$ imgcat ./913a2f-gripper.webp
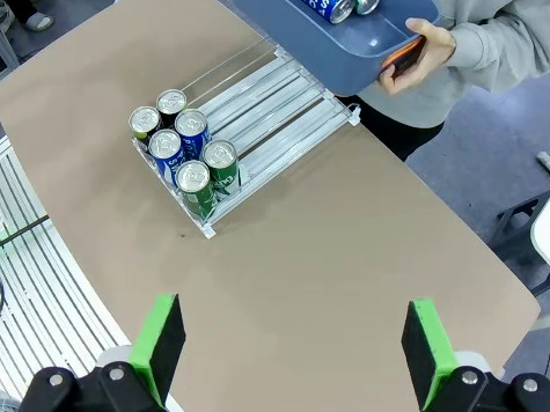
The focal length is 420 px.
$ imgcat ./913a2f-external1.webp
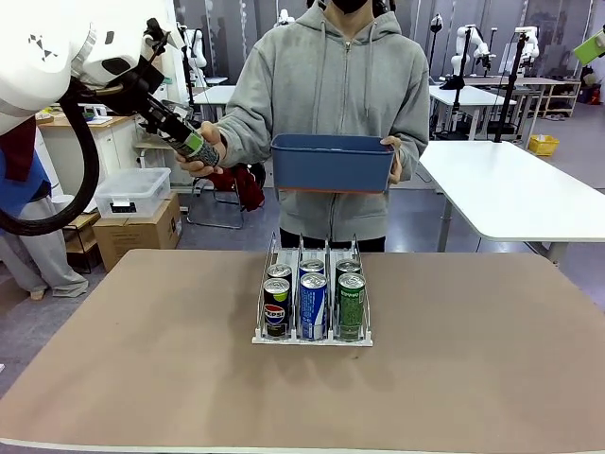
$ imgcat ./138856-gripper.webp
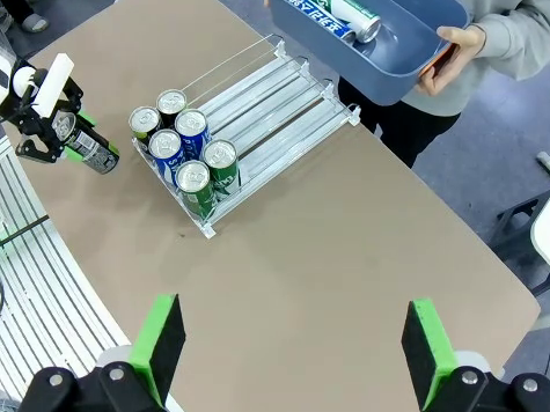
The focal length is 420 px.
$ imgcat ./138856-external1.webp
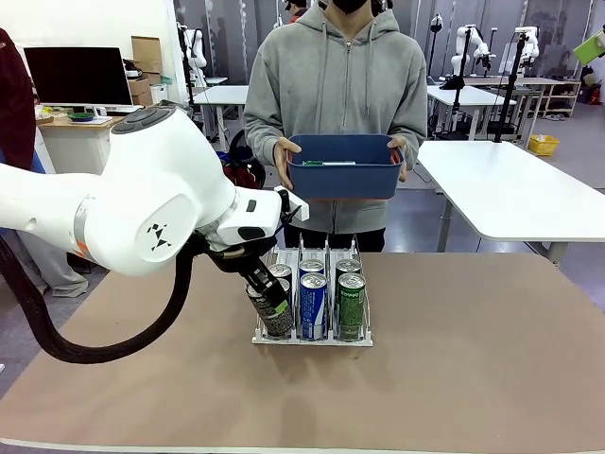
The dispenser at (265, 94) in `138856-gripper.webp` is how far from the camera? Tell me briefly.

Estimated at 82.5 centimetres.

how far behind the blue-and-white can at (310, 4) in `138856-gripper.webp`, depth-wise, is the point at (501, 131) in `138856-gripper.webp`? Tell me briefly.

127.4 centimetres.

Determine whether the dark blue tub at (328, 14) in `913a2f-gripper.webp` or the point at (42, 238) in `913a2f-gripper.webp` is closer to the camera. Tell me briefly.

That would be the dark blue tub at (328, 14) in `913a2f-gripper.webp`.

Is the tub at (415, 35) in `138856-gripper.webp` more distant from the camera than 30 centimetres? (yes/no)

yes

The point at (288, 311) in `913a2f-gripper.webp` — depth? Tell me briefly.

67.8 centimetres or so.

